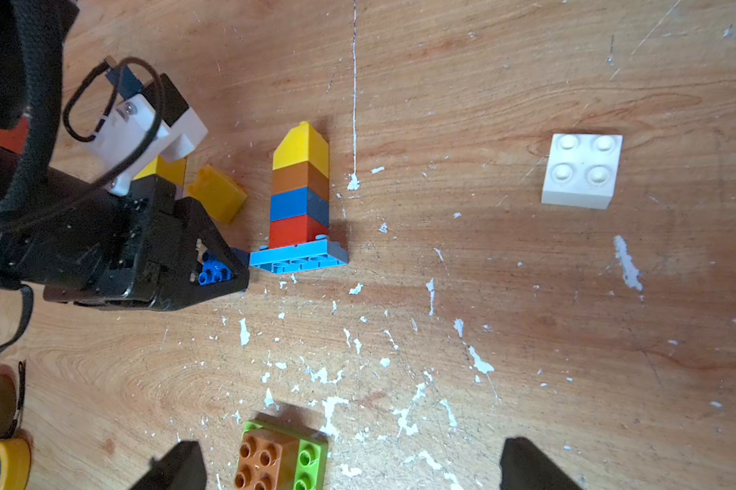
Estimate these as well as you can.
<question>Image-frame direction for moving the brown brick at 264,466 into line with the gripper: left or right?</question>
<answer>right</answer>
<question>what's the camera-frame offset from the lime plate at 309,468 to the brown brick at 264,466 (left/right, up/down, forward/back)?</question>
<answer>left by 2.6 centimetres / up by 0.7 centimetres / back by 1.0 centimetres</answer>
